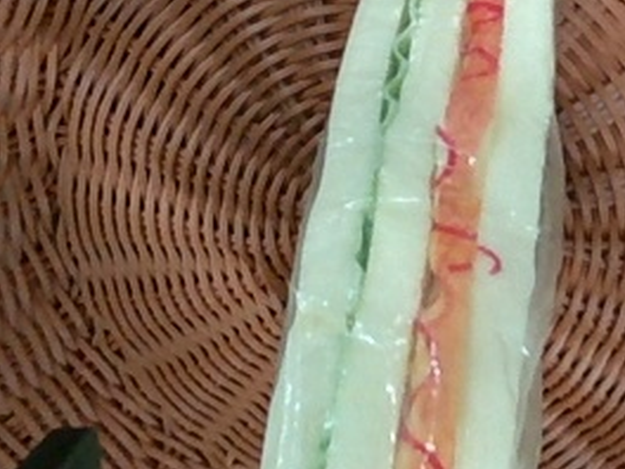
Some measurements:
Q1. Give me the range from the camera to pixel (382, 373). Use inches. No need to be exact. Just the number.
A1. 7

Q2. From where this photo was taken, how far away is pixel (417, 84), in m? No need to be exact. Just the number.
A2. 0.21

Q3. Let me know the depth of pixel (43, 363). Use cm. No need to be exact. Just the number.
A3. 31

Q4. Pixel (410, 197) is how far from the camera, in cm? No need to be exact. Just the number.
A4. 19

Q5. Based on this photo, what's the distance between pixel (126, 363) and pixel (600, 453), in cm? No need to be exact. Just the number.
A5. 16

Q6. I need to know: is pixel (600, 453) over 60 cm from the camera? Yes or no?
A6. no

